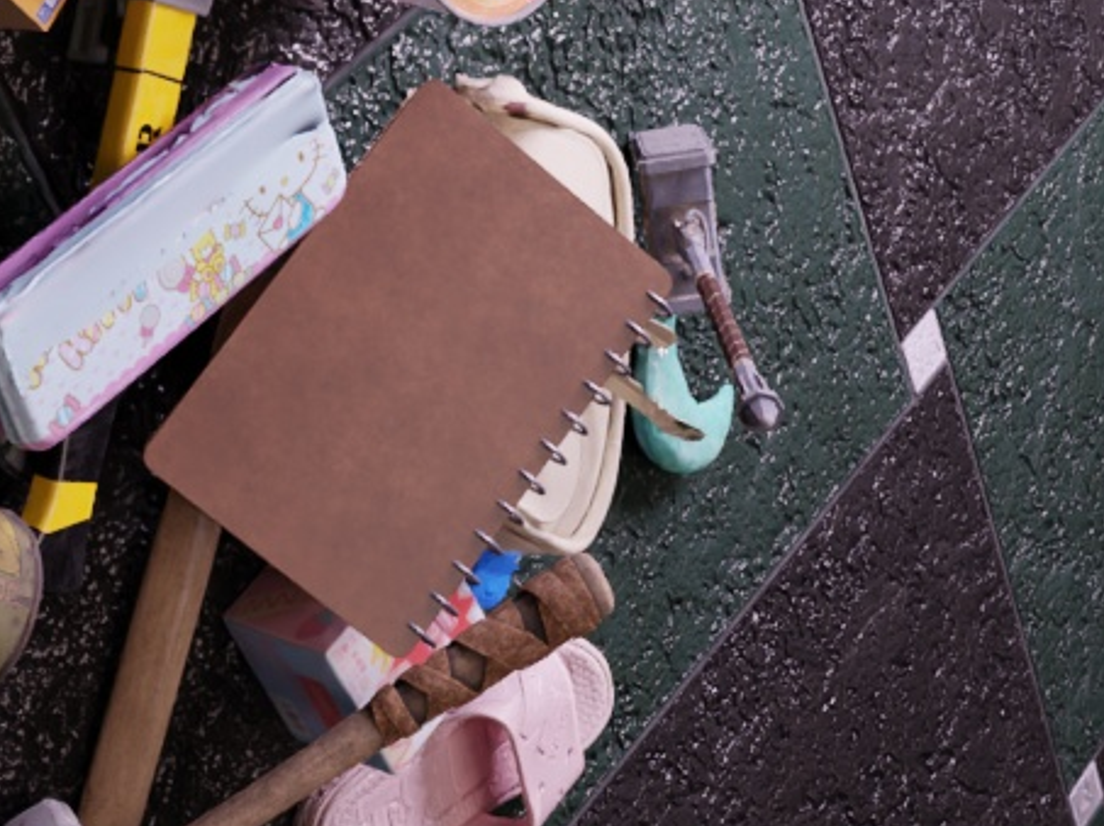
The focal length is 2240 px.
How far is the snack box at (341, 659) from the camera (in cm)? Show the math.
Edge pixels: (286, 729), (470, 595)
Real size across the line of sight ≈ 11.5 cm
Size in the image = √((470 - 286)² + (729 - 595)²) = 228 px
Depth = focal length · real size / size in the image = 2240 · 11.5 / 228 = 113.0 cm
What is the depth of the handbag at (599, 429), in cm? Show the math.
Edge pixels: (517, 78), (566, 557)
Real size across the line of sight ≈ 24.5 cm
Size in the image = √((566 - 517)² + (557 - 78)²) = 481 px
Depth = focal length · real size / size in the image = 2240 · 24.5 / 481 = 114.1 cm
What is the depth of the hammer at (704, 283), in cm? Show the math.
Edge pixels: (671, 125), (753, 435)
Real size across the line of sight ≈ 16.6 cm
Size in the image = √((753 - 671)² + (435 - 125)²) = 321 px
Depth = focal length · real size / size in the image = 2240 · 16.6 / 321 = 115.8 cm
